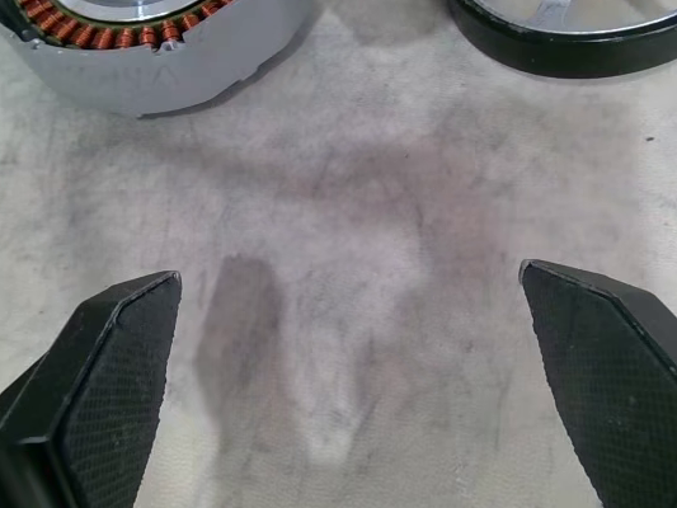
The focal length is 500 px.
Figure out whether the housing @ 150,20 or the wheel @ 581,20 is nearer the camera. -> the housing
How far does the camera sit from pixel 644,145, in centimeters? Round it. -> 14 centimeters
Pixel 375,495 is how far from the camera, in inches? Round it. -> 4 inches
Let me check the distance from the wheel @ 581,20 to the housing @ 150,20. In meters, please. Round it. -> 0.12 meters
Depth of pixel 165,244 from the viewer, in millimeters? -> 133 millimeters
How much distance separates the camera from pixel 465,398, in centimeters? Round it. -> 12 centimeters
